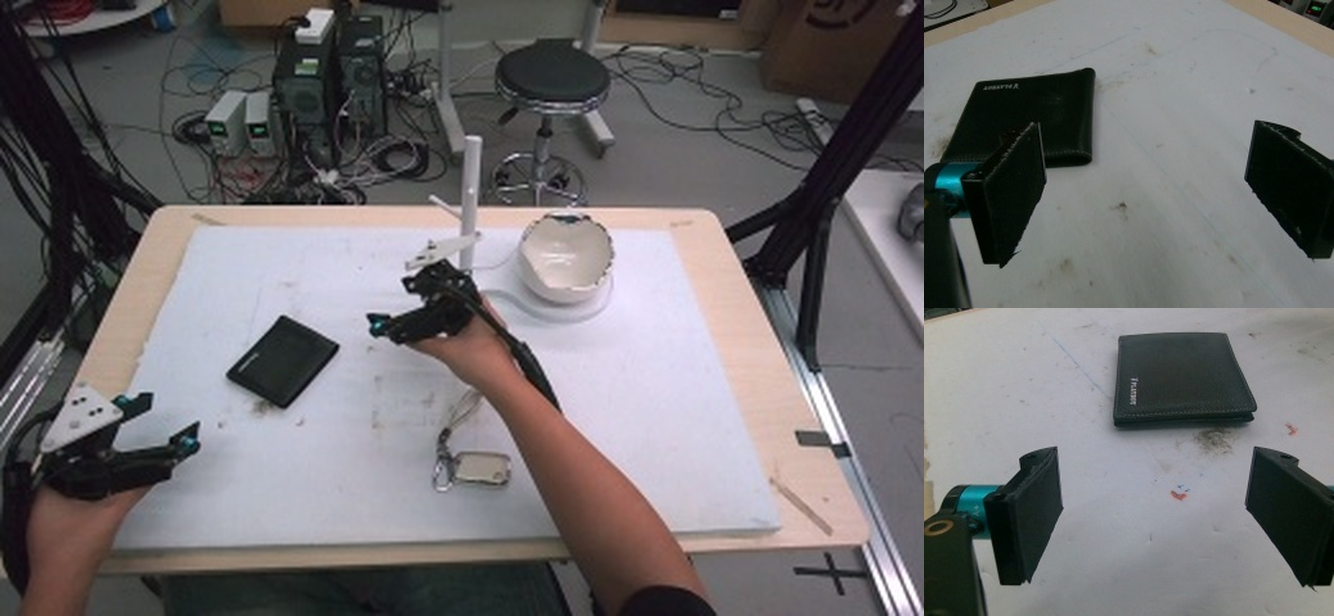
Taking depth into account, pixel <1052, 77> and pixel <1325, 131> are 0.227 m apart.
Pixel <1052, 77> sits 0.249 m from the camera.
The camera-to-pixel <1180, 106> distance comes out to 0.239 m.
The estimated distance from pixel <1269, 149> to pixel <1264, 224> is 0.096 m.
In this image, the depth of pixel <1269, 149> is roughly 0.097 m.
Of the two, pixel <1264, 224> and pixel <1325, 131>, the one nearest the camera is pixel <1264, 224>.
